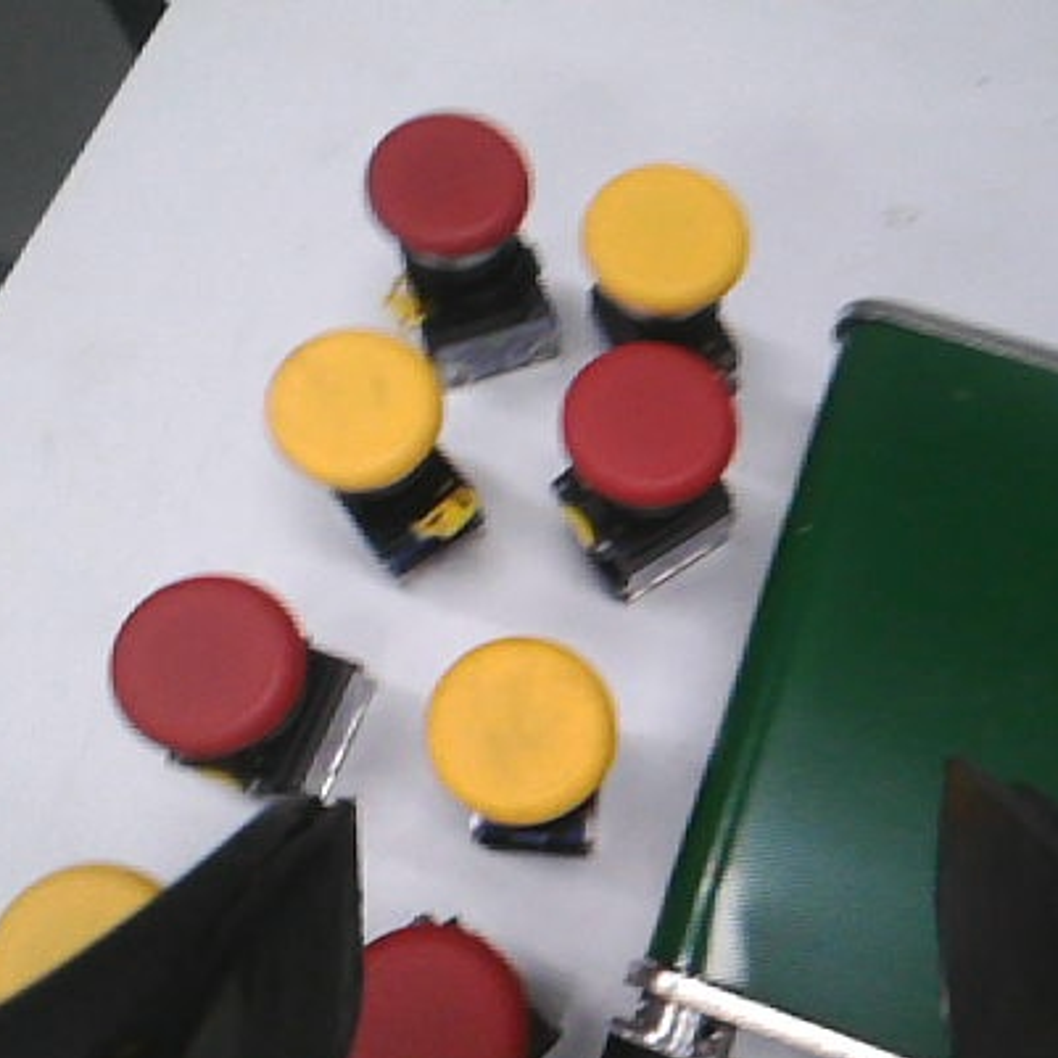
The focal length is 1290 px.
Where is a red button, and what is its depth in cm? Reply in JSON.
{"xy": [207, 658], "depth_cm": 25.9}
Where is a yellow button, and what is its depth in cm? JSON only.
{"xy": [523, 737], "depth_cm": 25.4}
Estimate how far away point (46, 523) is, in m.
0.347
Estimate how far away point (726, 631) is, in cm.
34.0
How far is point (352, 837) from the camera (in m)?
0.115
